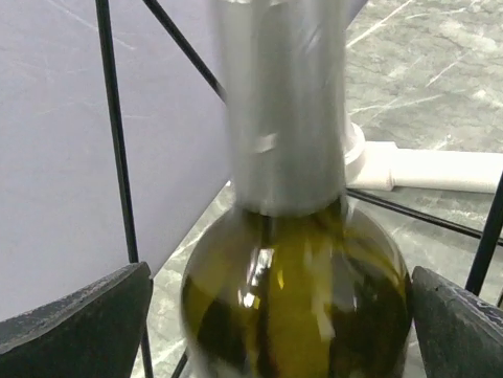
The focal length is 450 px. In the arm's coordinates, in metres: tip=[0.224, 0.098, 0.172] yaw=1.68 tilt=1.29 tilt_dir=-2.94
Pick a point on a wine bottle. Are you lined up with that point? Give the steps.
Wine bottle: pixel (295, 313)
Spot straight below the gripper: (280, 275)
Error right in the image ~ 0.015 m
Error up in the image ~ -0.019 m
Image right, in the arm's axes = (cos(yaw), sin(yaw)) = (cos(1.68), sin(1.68)) = (-0.109, 0.994)
Image up, in the arm's axes = (-sin(yaw), cos(yaw)) = (-0.994, -0.109)
Move = error right * image right + error up * image up = 0.015 * (-0.109, 0.994) + (-0.019) * (-0.994, -0.109) = (0.017, 0.017) m
Target = tip + move = (0.224, 0.098) + (0.017, 0.017) = (0.241, 0.115) m
Distance to move = sqrt(0.017**2 + 0.017**2) = 0.024 m
Lined up (within 0.02 m)? 0.024 >= 0.02, so no
